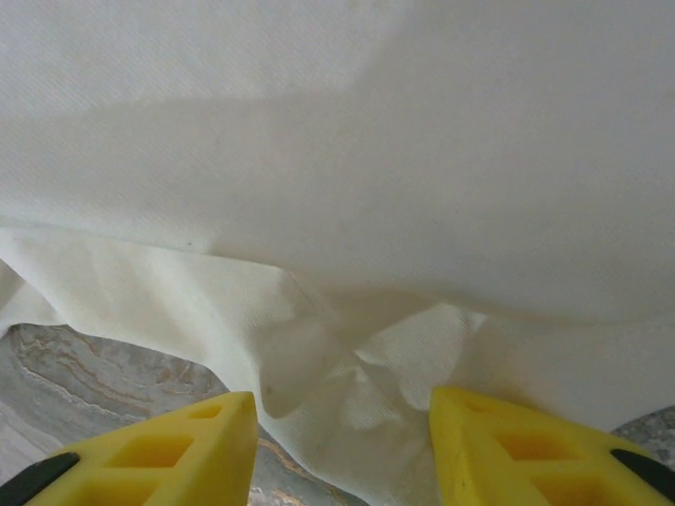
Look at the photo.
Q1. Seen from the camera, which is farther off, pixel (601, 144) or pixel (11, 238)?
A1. Pixel (11, 238)

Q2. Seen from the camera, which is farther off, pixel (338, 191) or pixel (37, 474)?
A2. Pixel (338, 191)

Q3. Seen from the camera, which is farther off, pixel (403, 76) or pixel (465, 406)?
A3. Pixel (403, 76)

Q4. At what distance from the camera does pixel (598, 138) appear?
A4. Roughly 0.09m

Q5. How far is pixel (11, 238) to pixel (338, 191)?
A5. Roughly 0.09m

